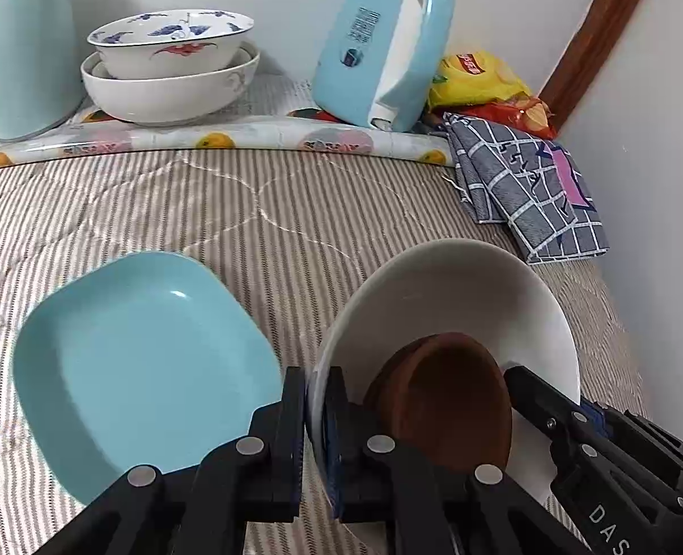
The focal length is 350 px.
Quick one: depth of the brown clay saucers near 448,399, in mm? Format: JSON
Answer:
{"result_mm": 133}
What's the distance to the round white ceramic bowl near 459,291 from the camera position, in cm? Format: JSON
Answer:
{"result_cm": 14.4}
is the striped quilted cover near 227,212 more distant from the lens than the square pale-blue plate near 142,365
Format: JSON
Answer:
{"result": true}
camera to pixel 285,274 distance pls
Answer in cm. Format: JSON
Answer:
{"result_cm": 26.0}
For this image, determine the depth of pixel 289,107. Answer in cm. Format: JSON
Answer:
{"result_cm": 39.0}
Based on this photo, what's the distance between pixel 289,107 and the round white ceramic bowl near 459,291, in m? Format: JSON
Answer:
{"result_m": 0.345}
